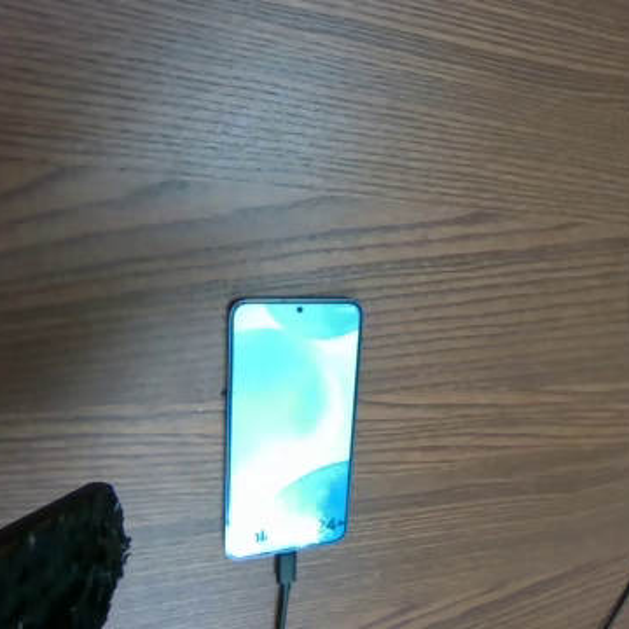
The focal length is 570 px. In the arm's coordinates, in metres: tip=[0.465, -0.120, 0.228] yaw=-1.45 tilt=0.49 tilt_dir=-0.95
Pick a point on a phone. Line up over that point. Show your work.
Phone: at (292, 343)
Where the gripper would land: (209, 286)
Error right in the image ≈ 0.041 m
Error up in the image ≈ -0.033 m
Image right, in the arm's axes = (cos(yaw), sin(yaw)) = (cos(-1.45), sin(-1.45)) = (0.121, -0.993)
Image up, in the arm's axes = (-sin(yaw), cos(yaw)) = (0.993, 0.121)
Move = error right * image right + error up * image up = 0.041 * (0.121, -0.993) + (-0.033) * (0.993, 0.121) = (-0.028, -0.045) m
Goal = tip + move = (0.465, -0.120) + (-0.028, -0.045) = (0.437, -0.165) m
Distance to move = sqrt((-0.028)^2 + (-0.045)^2) = 0.053 m
Lined up already (within 0.02 m)? 0.053 >= 0.02, so no
